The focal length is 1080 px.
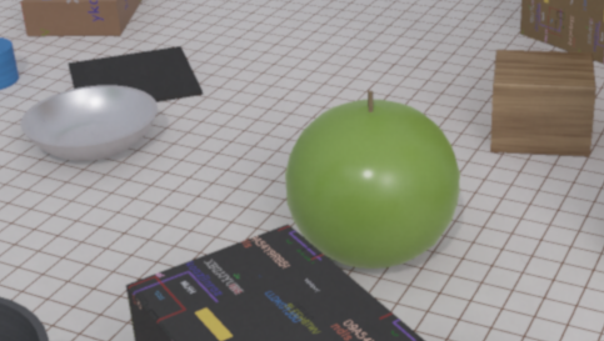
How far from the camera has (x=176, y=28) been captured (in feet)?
2.640

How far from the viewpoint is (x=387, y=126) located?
0.489 metres

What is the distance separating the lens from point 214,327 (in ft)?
1.208

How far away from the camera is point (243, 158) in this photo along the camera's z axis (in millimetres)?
627

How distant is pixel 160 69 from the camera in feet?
2.408

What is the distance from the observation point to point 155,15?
32.62 inches

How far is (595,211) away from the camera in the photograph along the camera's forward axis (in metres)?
0.557
